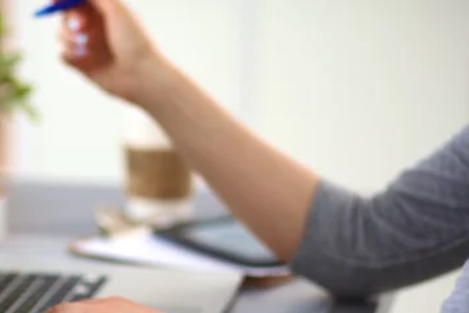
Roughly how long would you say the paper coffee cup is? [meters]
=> 0.12 m
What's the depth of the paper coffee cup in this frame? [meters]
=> 1.62 m
